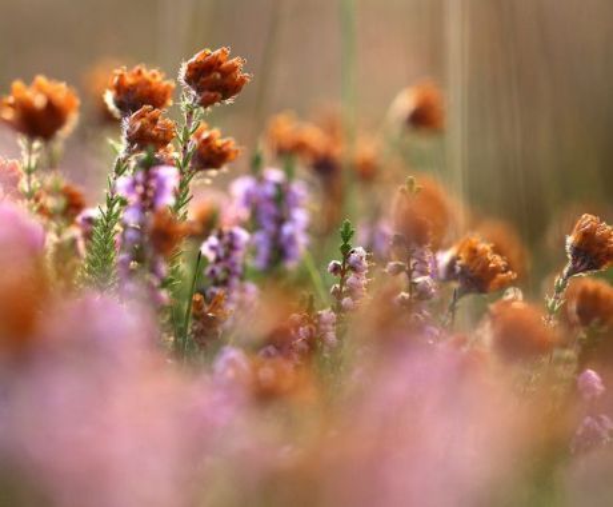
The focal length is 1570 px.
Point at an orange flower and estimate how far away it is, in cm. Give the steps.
Location: (424, 214)
Endpoints: (423, 176), (424, 244)
Size in pixels = √((424 − 423)² + (244 − 176)²) = 68 px
Physical size ≈ 1.4 cm
Depth = focal length × physical size / size in pixels = 1570 × 1.4 / 68 = 32.3 cm
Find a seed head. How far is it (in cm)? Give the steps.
Location: (213, 76)
Endpoints: (179, 78), (249, 75)
Size in pixels = √((249 − 179)² + (78 − 75)²) = 70 px
Physical size ≈ 1.4 cm
Depth = focal length × physical size / size in pixels = 1570 × 1.4 / 70 = 31.4 cm
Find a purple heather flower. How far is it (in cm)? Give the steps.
Location: (136, 226)
Endpoints: (137, 292), (149, 168)
Size in pixels = √((149 − 137)² + (292 − 168)²) = 125 px
Physical size ≈ 2.5 cm
Depth = focal length × physical size / size in pixels = 1570 × 2.5 / 125 = 31.4 cm
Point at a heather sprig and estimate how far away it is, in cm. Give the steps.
Location: (105, 234)
Endpoints: (96, 287), (121, 152)
Size in pixels = √((121 − 96)² + (287 − 152)²) = 137 px
Physical size ≈ 2.6 cm
Depth = focal length × physical size / size in pixels = 1570 × 2.6 / 137 = 29.8 cm
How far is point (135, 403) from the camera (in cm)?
21.2
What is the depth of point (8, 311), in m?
0.213
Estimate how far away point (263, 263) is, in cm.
41.5
